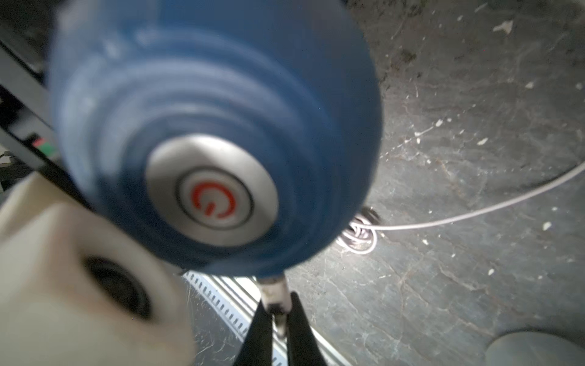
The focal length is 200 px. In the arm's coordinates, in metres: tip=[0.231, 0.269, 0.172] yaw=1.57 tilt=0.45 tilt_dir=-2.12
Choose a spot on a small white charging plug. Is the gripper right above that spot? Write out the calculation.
Small white charging plug: pixel (274, 293)
Where the gripper would land: (335, 198)
Offset right in the image ≈ 0.002 m
Offset up in the image ≈ 0.014 m, after correcting for the viewing angle (in raw pixels, the point is below the landing spot)
Image right, in the arm's axes = (cos(yaw), sin(yaw)) = (cos(1.57), sin(1.57)) = (0.001, 1.000)
Image up, in the arm's axes = (-sin(yaw), cos(yaw)) = (-1.000, 0.001)
Move = offset right × image right + offset up × image up = 0.002 × (0.001, 1.000) + 0.014 × (-1.000, 0.001) = (-0.014, 0.002) m
Target = tip + move = (0.231, 0.269) + (-0.014, 0.002) = (0.217, 0.271) m
Distance to move = √((-0.014)² + 0.002²) = 0.014 m
Lined up (within 0.02 m)? 0.014 < 0.02, so yes
